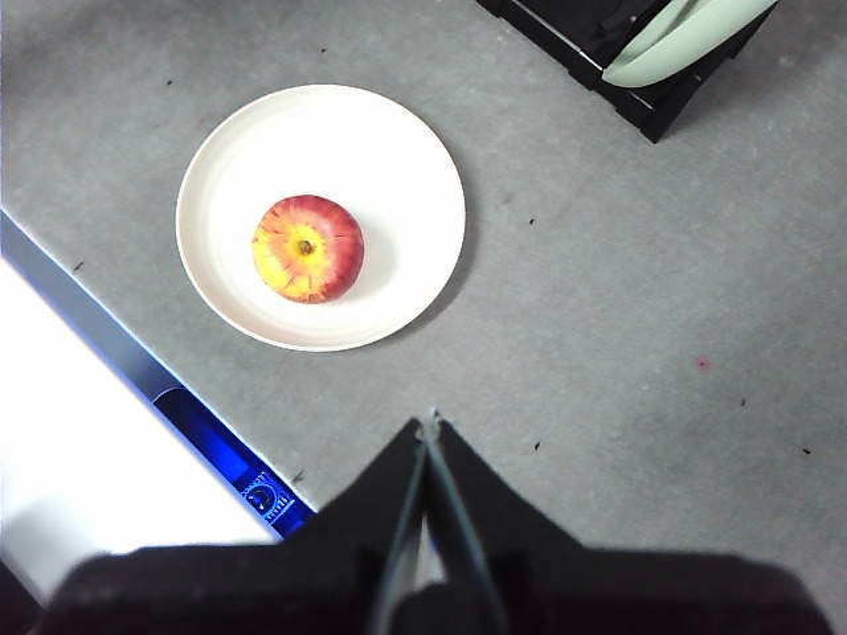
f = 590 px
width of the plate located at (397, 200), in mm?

The plate located at (397, 200): about 200mm.

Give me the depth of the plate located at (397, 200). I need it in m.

That's 0.443m.

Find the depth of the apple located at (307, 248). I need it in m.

It's roughly 0.374m from the lens.

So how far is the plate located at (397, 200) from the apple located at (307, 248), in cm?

It comes to 9.7cm.

